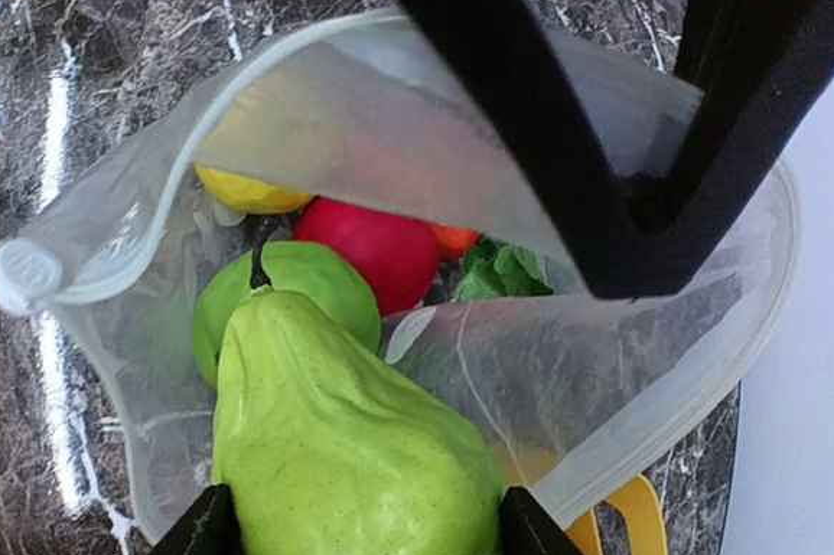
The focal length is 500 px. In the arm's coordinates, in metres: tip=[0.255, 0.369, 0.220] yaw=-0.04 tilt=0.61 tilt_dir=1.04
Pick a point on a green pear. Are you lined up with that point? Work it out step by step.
Green pear: at (349, 450)
Spot straight below the gripper: (366, 513)
Offset right in the image ≈ -0.007 m
Offset up in the image ≈ 0.018 m
Image right, in the arm's axes = (cos(yaw), sin(yaw)) = (cos(-0.04), sin(-0.04)) = (0.999, -0.040)
Image up, in the arm's axes = (-sin(yaw), cos(yaw)) = (0.040, 0.999)
Move = offset right · image right + offset up · image up = -0.007 · (0.999, -0.040) + 0.018 · (0.040, 0.999) = (-0.006, 0.018) m
Goal = tip + move = (0.255, 0.369) + (-0.006, 0.018) = (0.249, 0.387) m
Length of the move = √((-0.006)² + 0.018²) = 0.019 m
Lined up (within 0.02 m)? 0.019 < 0.02, so yes
